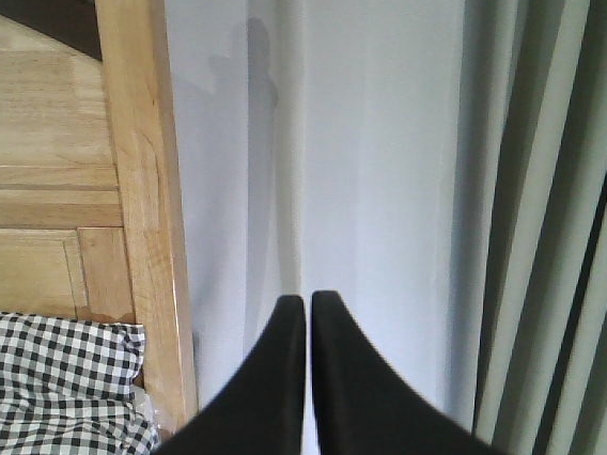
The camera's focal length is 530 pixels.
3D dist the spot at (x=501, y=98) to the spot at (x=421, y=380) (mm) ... 451
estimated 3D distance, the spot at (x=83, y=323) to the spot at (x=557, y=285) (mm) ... 759
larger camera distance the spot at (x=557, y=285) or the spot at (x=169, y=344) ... spot at (x=557, y=285)
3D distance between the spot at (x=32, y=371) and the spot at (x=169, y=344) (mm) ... 173
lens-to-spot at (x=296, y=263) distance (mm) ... 757
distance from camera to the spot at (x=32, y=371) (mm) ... 709
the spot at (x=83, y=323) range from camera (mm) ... 753
